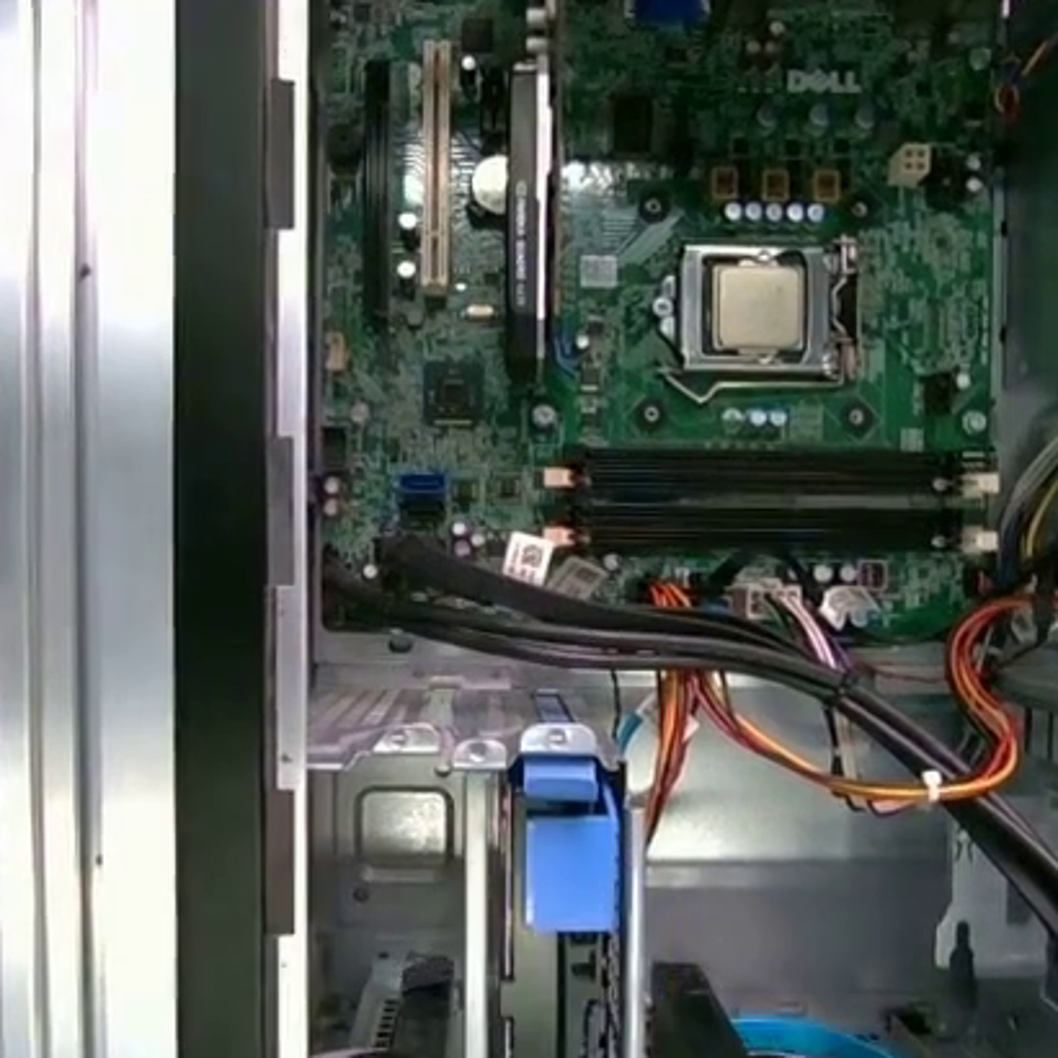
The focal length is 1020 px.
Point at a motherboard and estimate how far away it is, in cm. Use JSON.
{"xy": [659, 290], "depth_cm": 36.5}
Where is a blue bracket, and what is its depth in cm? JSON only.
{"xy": [574, 819], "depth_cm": 23.1}
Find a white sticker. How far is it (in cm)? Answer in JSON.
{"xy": [527, 561], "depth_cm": 29.9}
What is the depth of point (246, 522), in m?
0.21
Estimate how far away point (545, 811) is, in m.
0.23
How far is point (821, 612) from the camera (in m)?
0.35
